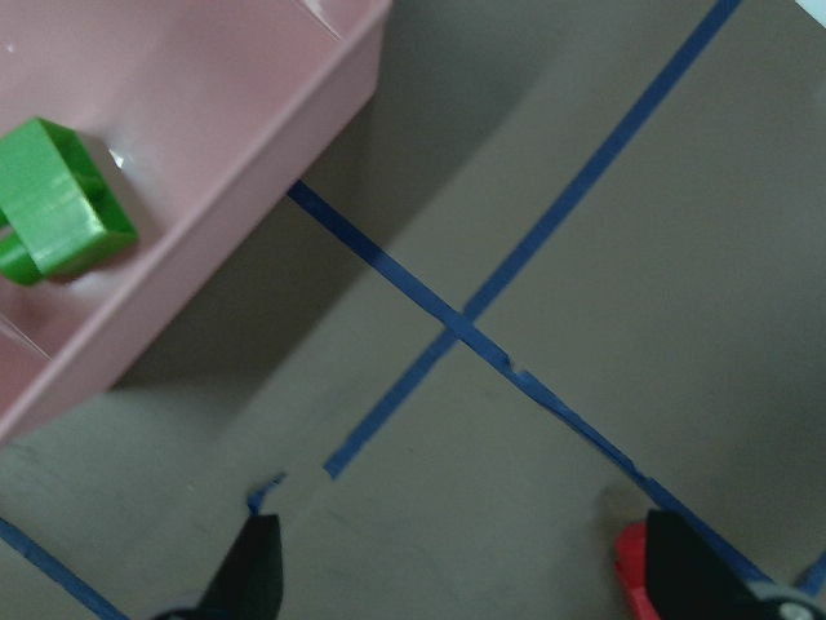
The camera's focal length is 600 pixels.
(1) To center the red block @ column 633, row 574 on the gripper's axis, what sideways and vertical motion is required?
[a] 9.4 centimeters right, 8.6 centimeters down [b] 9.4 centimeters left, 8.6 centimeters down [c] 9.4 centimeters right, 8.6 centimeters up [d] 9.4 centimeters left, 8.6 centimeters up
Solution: a
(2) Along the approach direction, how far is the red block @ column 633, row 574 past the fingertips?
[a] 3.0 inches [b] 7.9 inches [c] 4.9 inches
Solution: c
